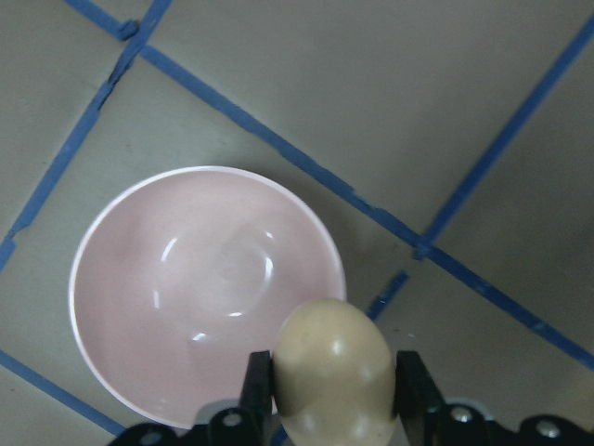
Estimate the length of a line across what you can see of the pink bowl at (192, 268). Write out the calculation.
Physical size ≈ 15.8 cm
Opposite edges: (95, 373), (290, 192)
Size in pixels = sqrt((290 - 95)^2 + (373 - 192)^2) = 266 px
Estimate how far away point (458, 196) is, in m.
0.31
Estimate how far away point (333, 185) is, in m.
0.31
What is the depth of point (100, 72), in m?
0.30
